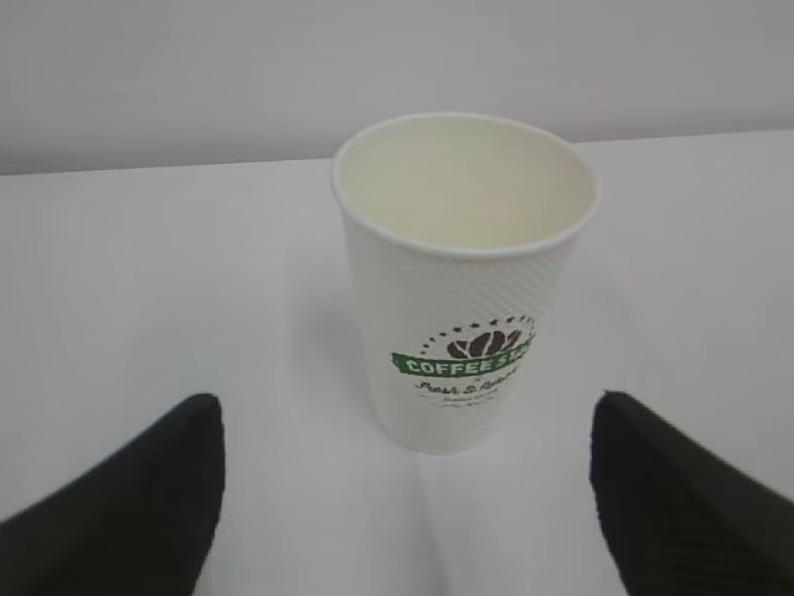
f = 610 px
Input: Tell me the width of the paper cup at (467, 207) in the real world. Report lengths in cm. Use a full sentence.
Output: Edge to edge, the paper cup at (467, 207) spans 7.0 cm.
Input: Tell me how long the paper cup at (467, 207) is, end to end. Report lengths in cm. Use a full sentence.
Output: In real life, the paper cup at (467, 207) is about 11.3 cm long.
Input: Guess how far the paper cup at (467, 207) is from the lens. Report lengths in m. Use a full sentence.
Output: The paper cup at (467, 207) is at a depth of 0.253 m.
